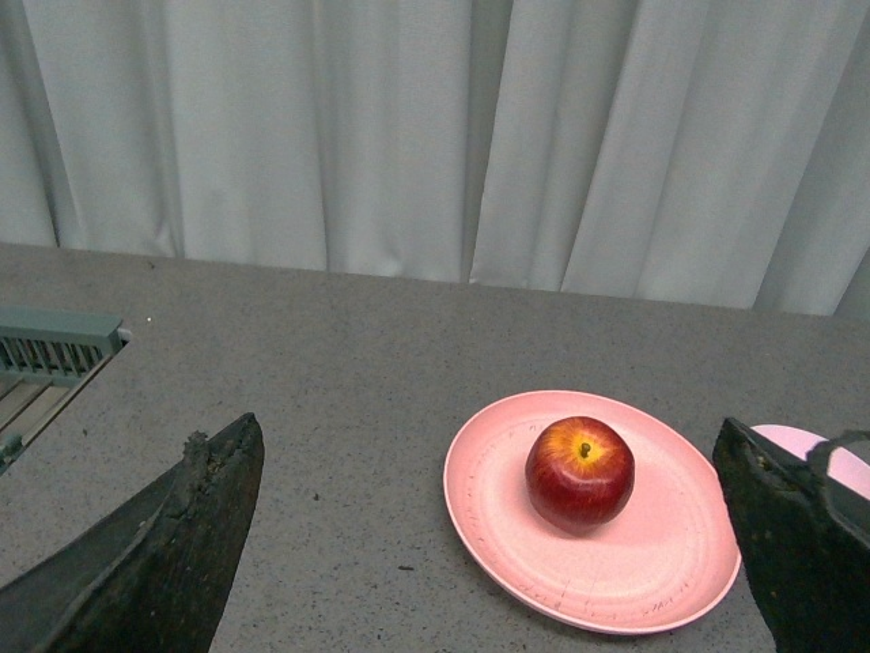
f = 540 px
Prompt: How far off is the grey-green slatted fixture at <52, 350> from the plate at <657, 567> in cm? Tell me briefly.
Response: Somewhere around 65.4 cm.

Prompt: I'm wondering whether the apple is less wide than 20 cm. Answer yes or no.
Response: Yes.

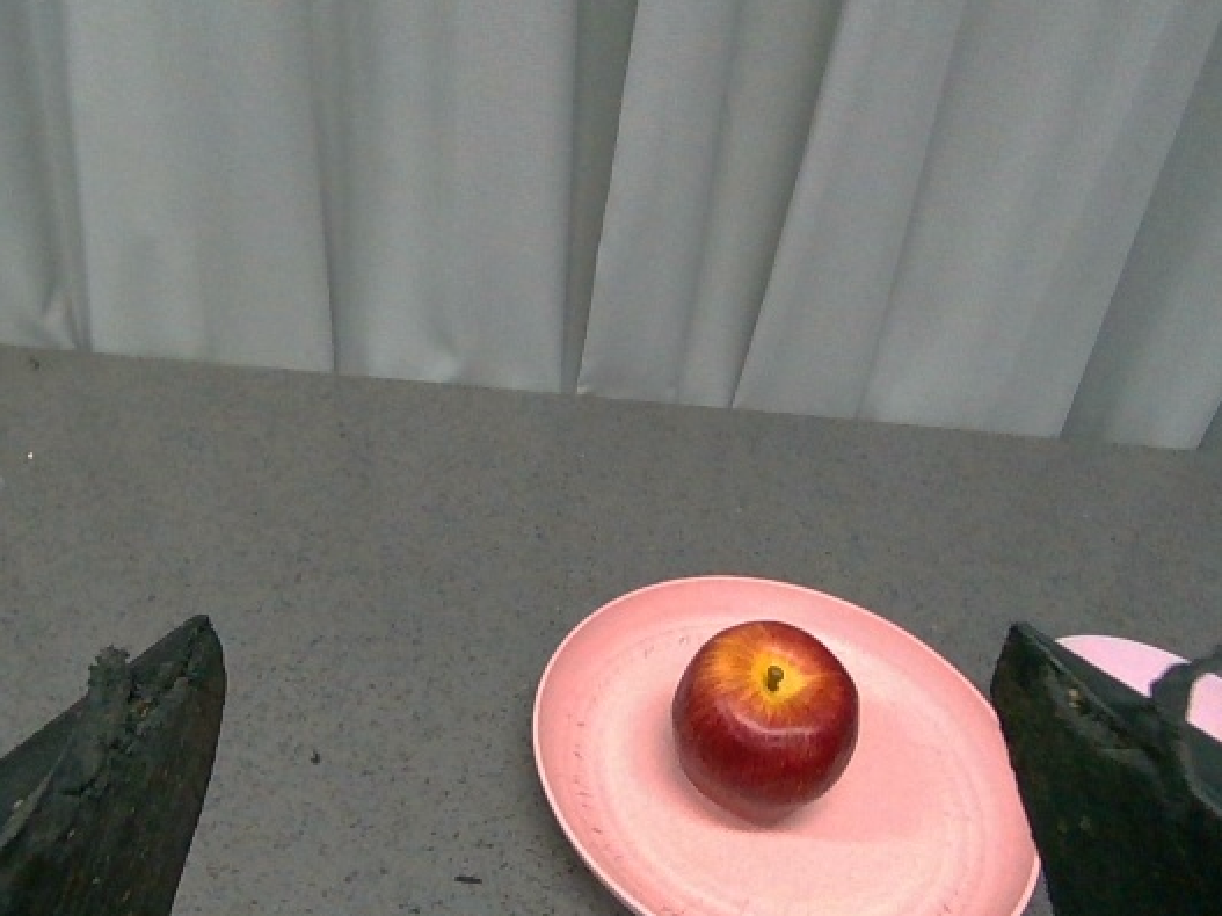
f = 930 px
Prompt: How far off is the apple at <766, 699> from the plate at <896, 880> in cm? Tell me briefly.
Response: Somewhere around 9.9 cm.

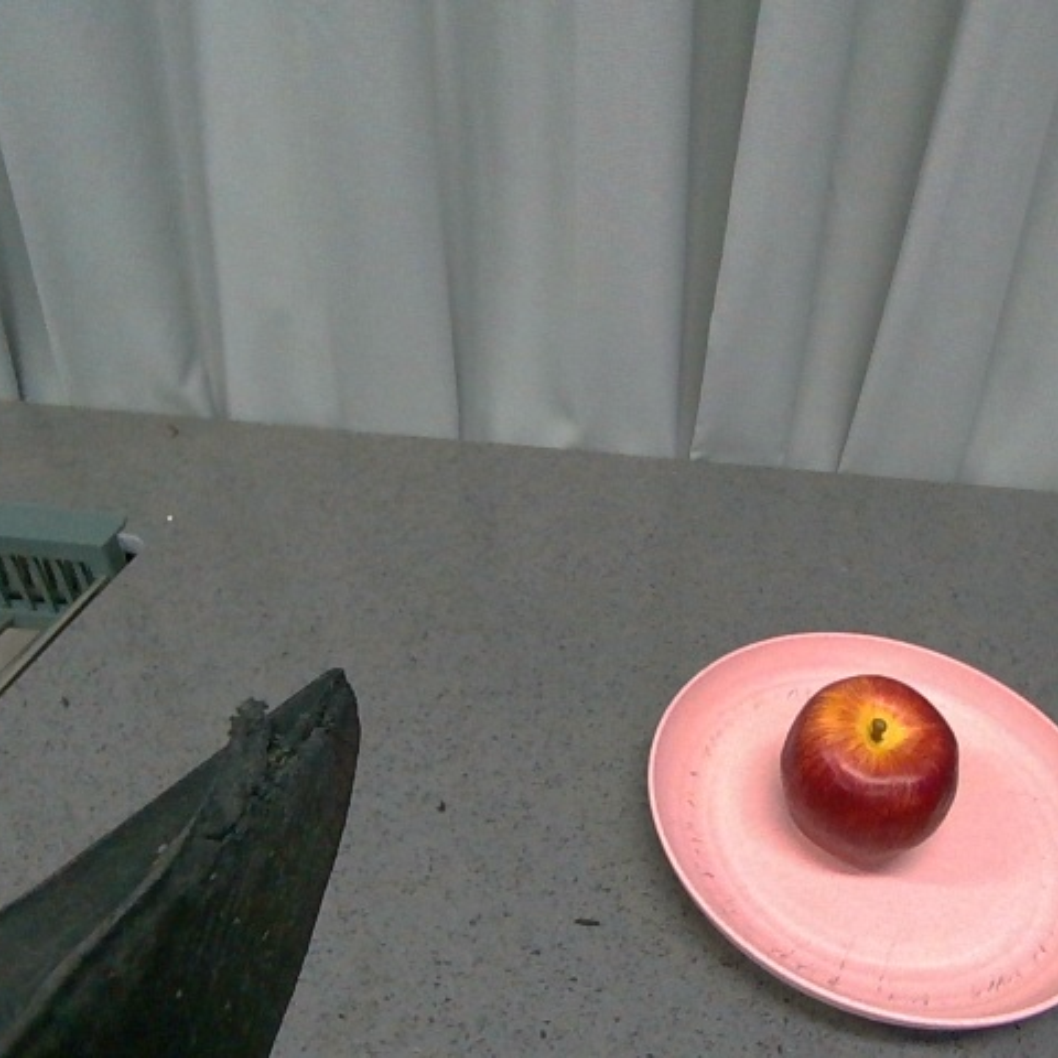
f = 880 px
Prompt: How far off is the apple at <869, 761> from the plate at <986, 924> in cm? Tell me briefly.
Response: Somewhere around 9.4 cm.

